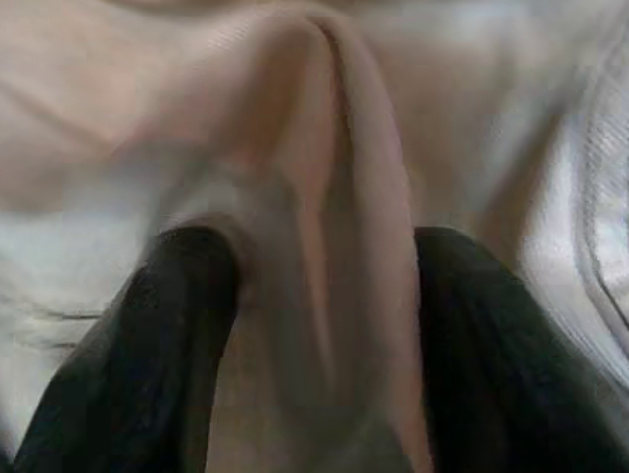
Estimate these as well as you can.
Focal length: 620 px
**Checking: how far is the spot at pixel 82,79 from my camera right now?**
Estimated at 3.3 inches.

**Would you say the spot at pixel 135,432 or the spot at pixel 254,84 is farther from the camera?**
The spot at pixel 254,84 is the more distant one.

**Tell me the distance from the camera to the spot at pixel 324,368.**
It's 3.0 inches away.

